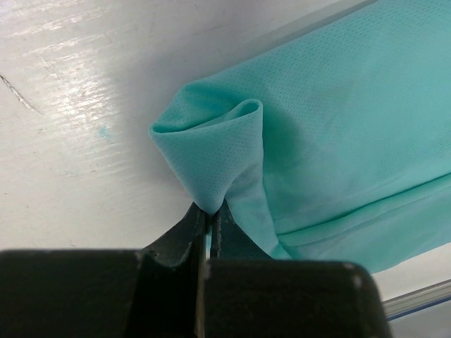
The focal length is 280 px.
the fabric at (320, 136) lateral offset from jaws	right by 5 centimeters
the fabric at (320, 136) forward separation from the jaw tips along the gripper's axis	2 centimeters
